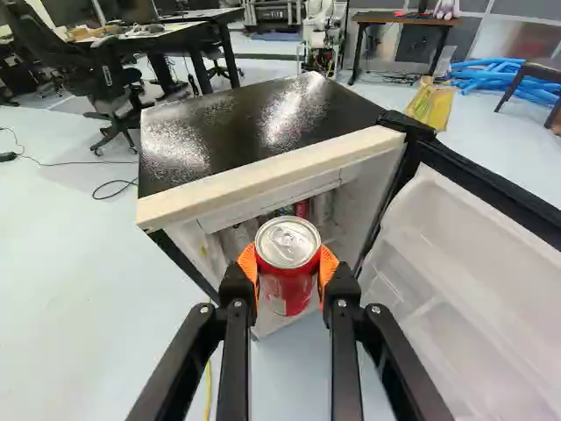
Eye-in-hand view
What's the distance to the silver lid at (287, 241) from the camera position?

I'd estimate 171 mm.

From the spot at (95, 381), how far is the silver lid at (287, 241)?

~1174 mm

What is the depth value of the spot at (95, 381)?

Depth: 797 mm.

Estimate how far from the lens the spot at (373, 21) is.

Its depth is about 2192 mm.

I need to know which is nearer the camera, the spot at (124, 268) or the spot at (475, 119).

The spot at (124, 268).

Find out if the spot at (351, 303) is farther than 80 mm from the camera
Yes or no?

Yes.

